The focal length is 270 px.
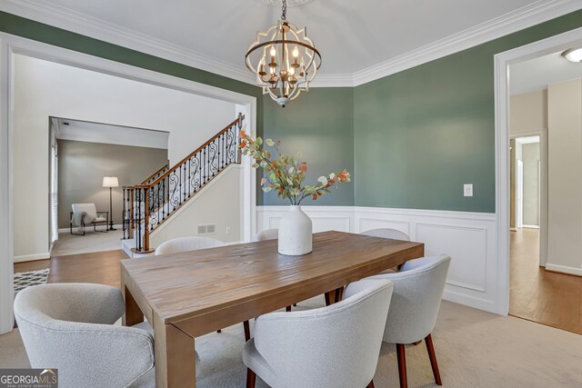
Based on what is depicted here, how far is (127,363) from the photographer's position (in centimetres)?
92

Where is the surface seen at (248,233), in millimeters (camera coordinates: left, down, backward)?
(587, 543, -3779)

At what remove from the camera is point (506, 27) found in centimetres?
257

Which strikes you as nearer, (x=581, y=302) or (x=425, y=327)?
(x=425, y=327)

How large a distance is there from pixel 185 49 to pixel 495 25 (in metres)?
3.18

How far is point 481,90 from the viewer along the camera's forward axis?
275 centimetres

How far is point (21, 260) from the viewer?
441 centimetres

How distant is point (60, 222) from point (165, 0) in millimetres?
8004

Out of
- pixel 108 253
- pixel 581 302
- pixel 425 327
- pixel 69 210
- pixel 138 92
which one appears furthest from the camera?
pixel 69 210

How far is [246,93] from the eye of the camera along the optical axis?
3723mm

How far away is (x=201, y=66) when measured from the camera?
329cm

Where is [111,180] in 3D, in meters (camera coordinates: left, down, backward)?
(5.35, -0.41, -8.10)

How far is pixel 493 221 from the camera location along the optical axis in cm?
265

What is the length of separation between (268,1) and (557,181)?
4.49 m

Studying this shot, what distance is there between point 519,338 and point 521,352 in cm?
24

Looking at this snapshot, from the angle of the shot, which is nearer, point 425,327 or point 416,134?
point 425,327

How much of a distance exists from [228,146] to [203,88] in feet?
7.85

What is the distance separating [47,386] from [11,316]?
2090 millimetres

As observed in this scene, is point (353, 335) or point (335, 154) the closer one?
point (353, 335)

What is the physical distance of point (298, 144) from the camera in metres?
3.87

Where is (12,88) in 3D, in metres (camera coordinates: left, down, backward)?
(2.37, -0.90, -2.31)

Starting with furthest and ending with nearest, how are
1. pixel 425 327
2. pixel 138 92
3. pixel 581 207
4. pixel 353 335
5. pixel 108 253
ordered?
pixel 138 92 > pixel 108 253 > pixel 581 207 > pixel 425 327 > pixel 353 335

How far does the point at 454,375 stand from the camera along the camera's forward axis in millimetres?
1717
